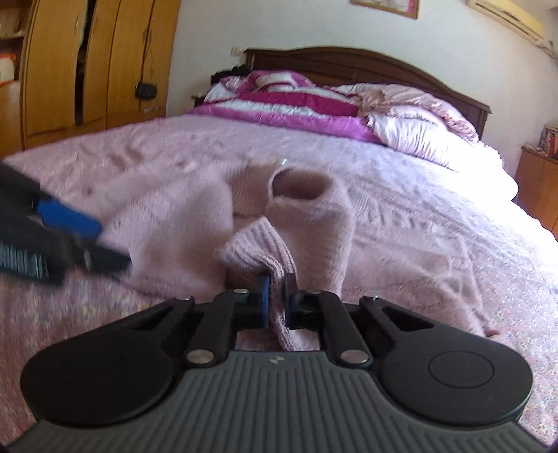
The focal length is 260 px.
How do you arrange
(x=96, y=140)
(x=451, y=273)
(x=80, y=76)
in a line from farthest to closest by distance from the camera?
(x=80, y=76) → (x=96, y=140) → (x=451, y=273)

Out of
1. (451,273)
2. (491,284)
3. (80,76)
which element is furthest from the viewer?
(80,76)

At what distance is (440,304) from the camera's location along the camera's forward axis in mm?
146

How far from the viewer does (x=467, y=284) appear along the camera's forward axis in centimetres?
20.0

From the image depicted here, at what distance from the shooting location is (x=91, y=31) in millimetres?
1250

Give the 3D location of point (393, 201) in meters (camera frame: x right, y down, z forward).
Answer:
(0.197, -0.028, 0.409)

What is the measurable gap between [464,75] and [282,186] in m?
2.268

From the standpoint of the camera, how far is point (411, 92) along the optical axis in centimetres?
134.2

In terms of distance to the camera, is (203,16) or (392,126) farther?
(203,16)

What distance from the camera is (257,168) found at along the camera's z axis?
25.8 centimetres

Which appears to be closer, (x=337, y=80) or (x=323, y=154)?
(x=323, y=154)

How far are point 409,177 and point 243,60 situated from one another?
2.073 m

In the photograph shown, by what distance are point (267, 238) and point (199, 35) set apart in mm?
2836

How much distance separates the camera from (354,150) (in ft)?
2.885

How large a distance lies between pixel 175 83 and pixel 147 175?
267.7cm

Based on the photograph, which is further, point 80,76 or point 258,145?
point 80,76

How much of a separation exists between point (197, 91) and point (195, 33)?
2.173 feet

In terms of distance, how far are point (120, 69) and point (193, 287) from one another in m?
2.537

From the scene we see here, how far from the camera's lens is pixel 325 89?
168.6 centimetres

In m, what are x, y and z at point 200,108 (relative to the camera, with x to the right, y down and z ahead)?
(-0.435, -0.623, 1.358)

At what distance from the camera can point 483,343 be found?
0.048 m

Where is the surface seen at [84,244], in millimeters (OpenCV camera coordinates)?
(-99, 14, 109)

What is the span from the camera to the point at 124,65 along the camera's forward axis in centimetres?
180.7
